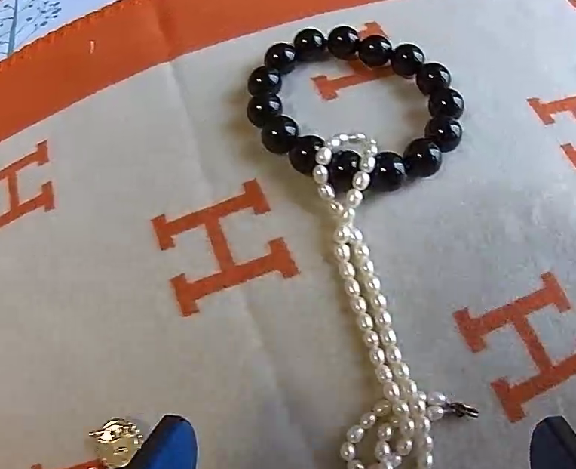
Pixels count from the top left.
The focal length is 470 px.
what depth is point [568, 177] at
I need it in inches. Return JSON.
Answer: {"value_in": 6.8}
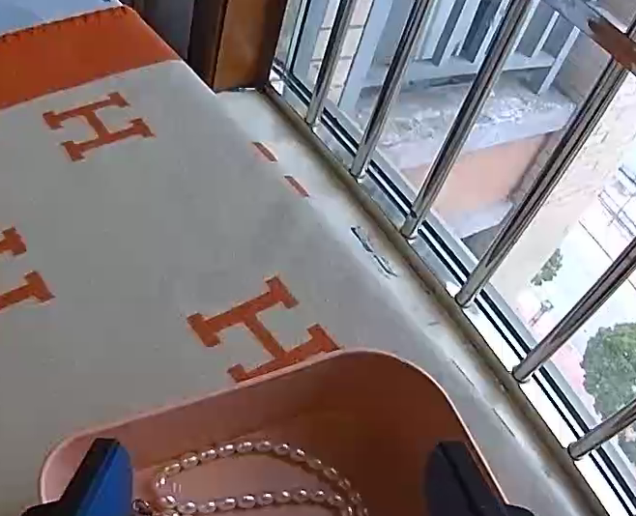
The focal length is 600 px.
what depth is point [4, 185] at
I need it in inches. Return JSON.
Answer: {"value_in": 10.0}
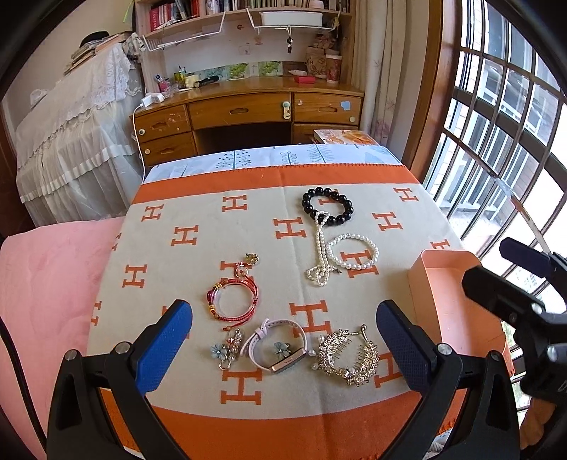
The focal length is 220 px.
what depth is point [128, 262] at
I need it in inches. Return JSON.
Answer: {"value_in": 11.9}
